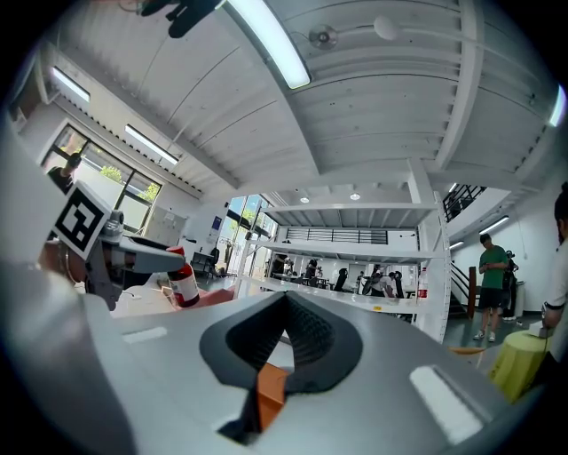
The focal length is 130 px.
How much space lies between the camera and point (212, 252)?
4.36 m

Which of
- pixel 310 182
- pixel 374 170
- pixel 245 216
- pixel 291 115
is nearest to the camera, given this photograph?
pixel 291 115

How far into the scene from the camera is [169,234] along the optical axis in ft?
9.28

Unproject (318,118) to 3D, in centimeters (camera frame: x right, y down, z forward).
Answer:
(38.5, -124.8, 128.9)

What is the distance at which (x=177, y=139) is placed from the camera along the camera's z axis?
1661 mm

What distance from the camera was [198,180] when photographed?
3.19 m

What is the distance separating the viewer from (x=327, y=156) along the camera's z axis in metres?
1.82

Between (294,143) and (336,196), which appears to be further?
(336,196)

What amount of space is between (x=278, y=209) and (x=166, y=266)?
140.0cm

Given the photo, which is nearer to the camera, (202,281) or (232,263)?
(202,281)

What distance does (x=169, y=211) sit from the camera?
2.86m

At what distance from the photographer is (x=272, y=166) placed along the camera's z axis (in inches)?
90.09

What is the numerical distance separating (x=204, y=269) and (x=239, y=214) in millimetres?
2655

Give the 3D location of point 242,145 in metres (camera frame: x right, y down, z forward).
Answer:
(-0.669, -1.282, 1.887)

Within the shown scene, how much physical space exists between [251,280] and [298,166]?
1884 millimetres

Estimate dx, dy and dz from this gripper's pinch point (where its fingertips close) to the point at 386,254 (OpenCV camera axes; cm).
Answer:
(77.9, 16.4, 75.9)

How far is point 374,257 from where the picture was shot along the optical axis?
3.924 ft

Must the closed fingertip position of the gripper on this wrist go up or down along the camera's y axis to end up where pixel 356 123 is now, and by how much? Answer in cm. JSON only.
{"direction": "up", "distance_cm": 123.3}

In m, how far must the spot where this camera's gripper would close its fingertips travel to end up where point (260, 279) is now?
1.41

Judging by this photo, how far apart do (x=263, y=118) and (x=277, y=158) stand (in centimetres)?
72.2

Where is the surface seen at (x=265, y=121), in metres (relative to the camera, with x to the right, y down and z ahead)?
(-0.242, -1.327, 1.436)

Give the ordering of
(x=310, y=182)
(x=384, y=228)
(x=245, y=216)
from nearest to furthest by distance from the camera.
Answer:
(x=384, y=228) → (x=310, y=182) → (x=245, y=216)

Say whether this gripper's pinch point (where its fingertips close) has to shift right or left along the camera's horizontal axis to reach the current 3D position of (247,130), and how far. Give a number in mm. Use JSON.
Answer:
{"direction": "left", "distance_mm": 520}

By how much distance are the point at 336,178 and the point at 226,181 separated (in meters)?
2.21

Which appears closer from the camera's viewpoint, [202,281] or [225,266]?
[202,281]

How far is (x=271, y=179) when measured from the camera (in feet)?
8.24

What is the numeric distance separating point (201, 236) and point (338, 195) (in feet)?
20.32
